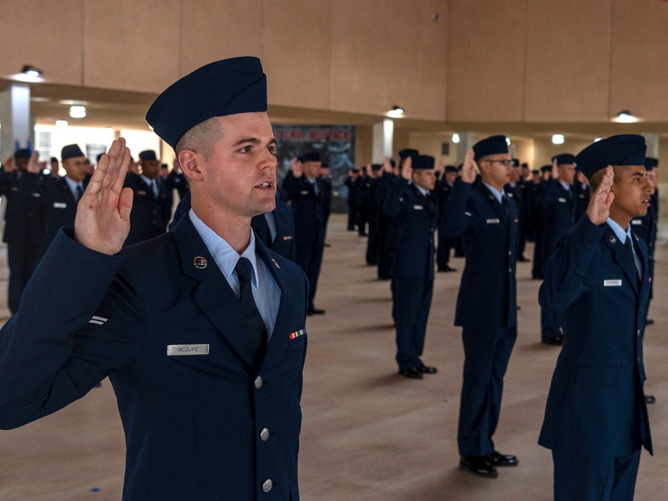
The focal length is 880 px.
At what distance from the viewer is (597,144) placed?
3.59 m

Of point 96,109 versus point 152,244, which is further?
point 96,109

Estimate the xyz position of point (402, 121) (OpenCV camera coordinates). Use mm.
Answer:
(1767, -3335, 22560)

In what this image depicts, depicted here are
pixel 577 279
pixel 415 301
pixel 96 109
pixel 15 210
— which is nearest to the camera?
pixel 577 279

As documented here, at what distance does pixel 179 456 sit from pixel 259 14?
17.4 meters

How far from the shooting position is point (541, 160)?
108ft

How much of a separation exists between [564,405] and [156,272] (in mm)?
2103

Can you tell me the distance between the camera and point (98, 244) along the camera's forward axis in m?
1.41

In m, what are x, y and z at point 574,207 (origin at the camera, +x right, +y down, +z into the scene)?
(3.09, -0.56, 11.24)

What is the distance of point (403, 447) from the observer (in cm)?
530

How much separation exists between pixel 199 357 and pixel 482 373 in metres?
3.59

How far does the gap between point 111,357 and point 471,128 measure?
22.7 meters

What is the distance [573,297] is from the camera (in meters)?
3.20

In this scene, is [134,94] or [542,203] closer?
[542,203]

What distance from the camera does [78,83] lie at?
1543 centimetres

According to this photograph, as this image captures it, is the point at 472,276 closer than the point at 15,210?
Yes

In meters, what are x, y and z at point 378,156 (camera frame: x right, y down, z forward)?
(1.11, -2.37, 21.99)

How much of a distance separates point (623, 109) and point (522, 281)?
8.96m

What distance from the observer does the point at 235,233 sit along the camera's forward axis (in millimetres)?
1744

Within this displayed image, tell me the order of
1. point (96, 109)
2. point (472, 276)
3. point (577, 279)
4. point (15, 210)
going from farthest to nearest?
point (96, 109) → point (15, 210) → point (472, 276) → point (577, 279)

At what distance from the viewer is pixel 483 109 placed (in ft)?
73.2

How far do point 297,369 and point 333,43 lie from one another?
18.6m

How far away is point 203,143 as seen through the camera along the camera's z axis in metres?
1.70
